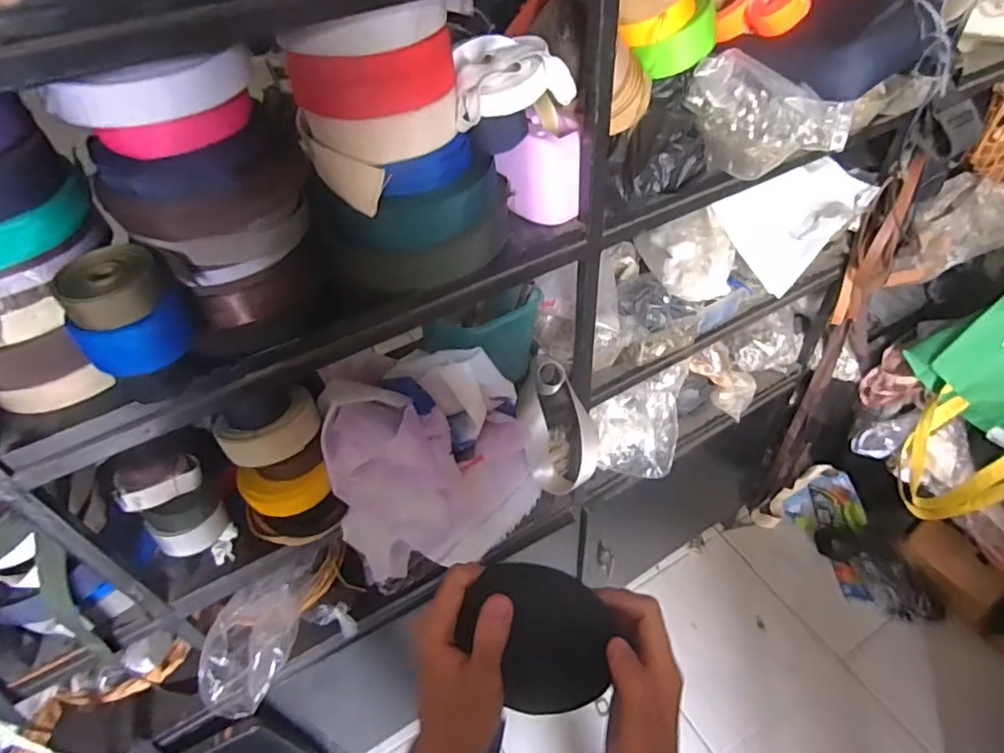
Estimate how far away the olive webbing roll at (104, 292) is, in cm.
41.5
